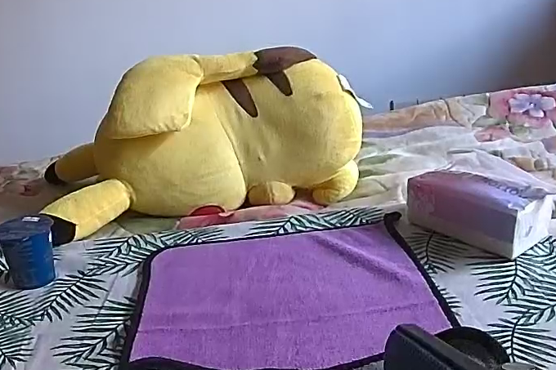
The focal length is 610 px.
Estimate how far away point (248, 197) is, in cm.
87.8
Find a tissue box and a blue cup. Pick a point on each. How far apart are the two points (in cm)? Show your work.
Tissue box: pixel (482, 211), depth ≈ 60.5 cm
Blue cup: pixel (26, 247), depth ≈ 64.9 cm
Difference across the image ≈ 49.7 cm
Depth difference = 64.9 − 60.5 = 4.4 cm
Distance = √(difference across the image² + depth difference²) = √(49.7² + 4.4²) = 49.9 cm
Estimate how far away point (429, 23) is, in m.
1.798
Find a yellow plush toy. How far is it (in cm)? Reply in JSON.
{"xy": [228, 137], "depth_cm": 85.8}
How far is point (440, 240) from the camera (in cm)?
65.3
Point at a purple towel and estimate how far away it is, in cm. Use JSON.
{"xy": [286, 302], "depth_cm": 57.1}
